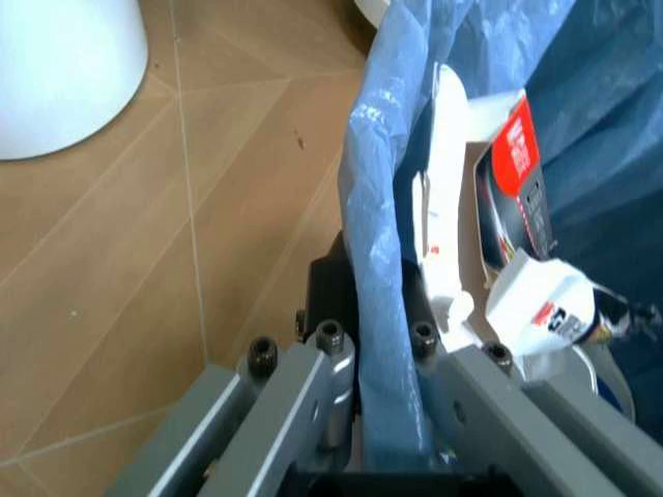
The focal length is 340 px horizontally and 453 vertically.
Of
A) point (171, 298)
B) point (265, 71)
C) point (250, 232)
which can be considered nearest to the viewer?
point (171, 298)

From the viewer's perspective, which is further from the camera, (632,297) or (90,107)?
(90,107)

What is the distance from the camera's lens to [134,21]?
535 mm

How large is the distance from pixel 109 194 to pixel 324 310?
1.697 ft

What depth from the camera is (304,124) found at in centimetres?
59.9

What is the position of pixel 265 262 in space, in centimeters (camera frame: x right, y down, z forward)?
(-9.2, 1.2, 48.9)

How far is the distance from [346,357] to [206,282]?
412 mm

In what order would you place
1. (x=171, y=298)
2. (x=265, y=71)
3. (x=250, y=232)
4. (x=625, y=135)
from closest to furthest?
(x=625, y=135) → (x=171, y=298) → (x=250, y=232) → (x=265, y=71)

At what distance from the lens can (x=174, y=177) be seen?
1.710ft

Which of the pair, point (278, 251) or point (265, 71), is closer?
point (278, 251)

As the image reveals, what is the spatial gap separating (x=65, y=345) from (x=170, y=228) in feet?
0.544

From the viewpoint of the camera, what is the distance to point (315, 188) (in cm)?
55.1

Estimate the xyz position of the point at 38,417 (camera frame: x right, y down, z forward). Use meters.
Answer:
(-0.330, 0.142, 0.377)

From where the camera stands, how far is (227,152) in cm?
55.4

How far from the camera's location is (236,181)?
53.4 cm

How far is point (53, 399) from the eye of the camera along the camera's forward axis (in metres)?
0.385

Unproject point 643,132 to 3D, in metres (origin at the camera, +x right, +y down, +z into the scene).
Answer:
(0.147, -0.042, 0.154)

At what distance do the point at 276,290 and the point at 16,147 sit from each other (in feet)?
1.318

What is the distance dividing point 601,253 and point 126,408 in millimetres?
464

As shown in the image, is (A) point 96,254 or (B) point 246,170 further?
(B) point 246,170

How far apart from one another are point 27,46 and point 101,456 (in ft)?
1.243

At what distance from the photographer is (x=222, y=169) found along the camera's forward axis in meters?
0.539

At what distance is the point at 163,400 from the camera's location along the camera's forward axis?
1.323 feet
